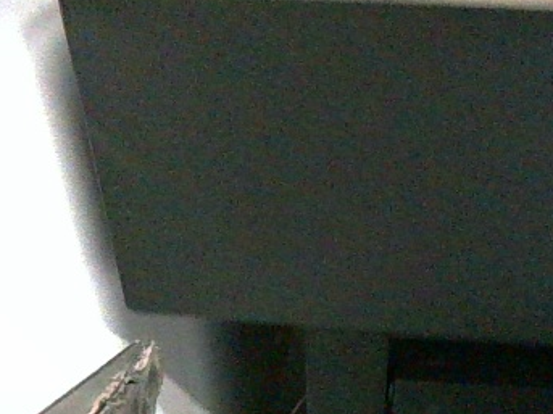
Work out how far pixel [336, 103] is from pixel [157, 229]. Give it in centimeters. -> 7 cm
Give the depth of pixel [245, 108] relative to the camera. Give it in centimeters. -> 17 cm
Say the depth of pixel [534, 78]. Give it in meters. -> 0.15 m
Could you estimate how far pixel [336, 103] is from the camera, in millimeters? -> 164 mm
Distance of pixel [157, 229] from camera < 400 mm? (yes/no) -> yes
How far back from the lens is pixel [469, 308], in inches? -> 7 in
